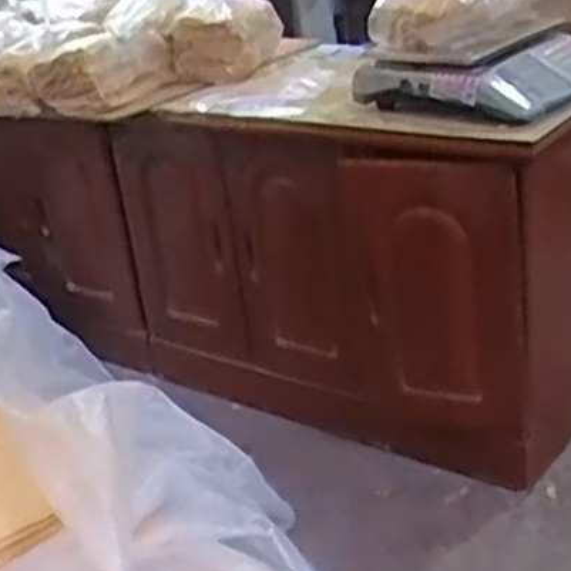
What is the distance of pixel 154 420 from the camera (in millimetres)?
1196

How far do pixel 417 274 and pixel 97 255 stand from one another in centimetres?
90.1

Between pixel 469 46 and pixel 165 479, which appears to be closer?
pixel 165 479

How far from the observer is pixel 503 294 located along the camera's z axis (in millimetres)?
1704

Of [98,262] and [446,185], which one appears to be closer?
[446,185]

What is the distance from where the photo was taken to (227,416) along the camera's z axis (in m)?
2.09

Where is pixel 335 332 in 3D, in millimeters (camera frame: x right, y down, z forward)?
(101, 95, 1930)

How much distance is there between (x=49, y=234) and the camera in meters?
2.35

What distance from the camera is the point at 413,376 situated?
1.84m

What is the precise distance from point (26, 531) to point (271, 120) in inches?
37.27

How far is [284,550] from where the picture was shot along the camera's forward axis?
1008 mm

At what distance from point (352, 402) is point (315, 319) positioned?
0.20 meters

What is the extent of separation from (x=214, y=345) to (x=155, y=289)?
0.19 metres

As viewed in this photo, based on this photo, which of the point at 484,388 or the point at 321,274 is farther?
the point at 321,274

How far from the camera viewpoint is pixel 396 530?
183.8 centimetres

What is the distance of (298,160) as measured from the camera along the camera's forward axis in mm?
1803

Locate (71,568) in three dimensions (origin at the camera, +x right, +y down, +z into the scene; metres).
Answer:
(-0.203, 0.270, 0.925)

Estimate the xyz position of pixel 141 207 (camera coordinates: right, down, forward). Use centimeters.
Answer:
(-32.5, -17.8, 219.1)

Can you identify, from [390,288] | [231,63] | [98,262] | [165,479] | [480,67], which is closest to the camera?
[165,479]

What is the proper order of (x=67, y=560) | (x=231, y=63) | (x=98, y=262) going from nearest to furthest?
(x=67, y=560)
(x=231, y=63)
(x=98, y=262)

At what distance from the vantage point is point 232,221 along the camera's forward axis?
2043 mm

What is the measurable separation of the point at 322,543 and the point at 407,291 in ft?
1.70

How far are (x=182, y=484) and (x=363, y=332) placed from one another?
82.2 cm
